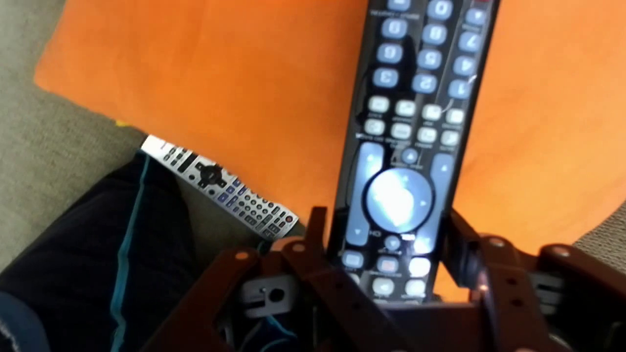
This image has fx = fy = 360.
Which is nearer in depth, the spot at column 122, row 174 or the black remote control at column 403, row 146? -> The black remote control at column 403, row 146
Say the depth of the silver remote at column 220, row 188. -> 0.398m
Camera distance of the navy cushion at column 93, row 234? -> 0.306m
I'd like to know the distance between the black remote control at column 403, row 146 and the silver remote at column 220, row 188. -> 0.301m
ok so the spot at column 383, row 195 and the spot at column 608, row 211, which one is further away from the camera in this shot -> The spot at column 608, row 211
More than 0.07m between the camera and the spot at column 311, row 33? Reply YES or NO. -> YES
